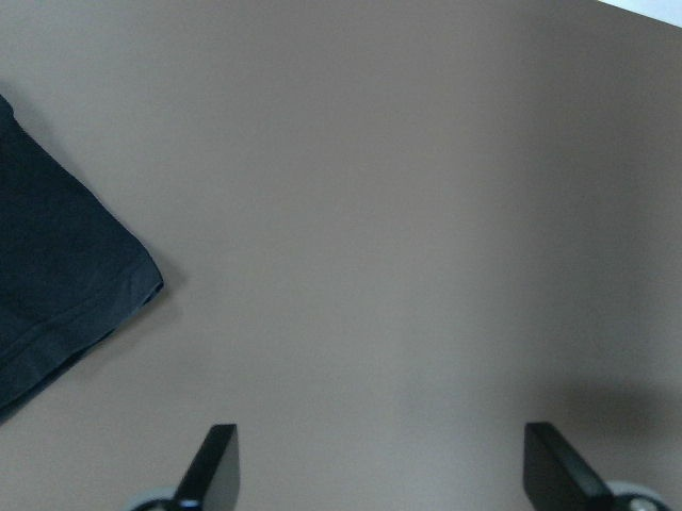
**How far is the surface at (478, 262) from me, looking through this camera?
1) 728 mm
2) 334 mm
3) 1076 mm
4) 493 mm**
2

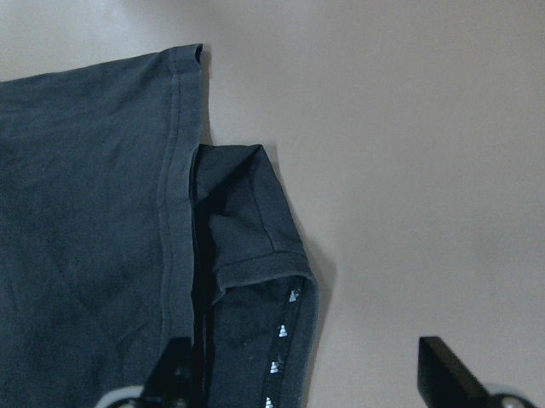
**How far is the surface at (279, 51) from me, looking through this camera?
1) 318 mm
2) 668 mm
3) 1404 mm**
1

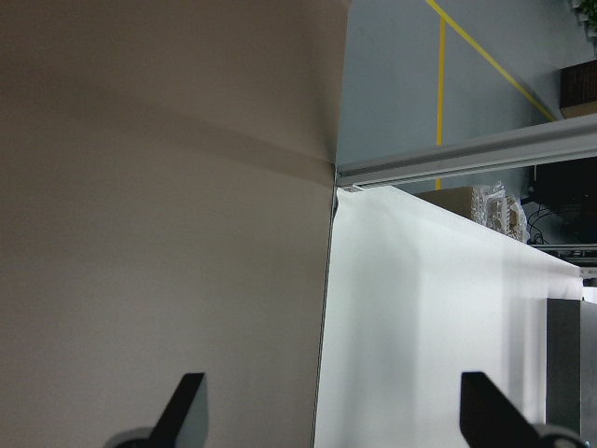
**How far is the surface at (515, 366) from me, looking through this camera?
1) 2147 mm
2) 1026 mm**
2

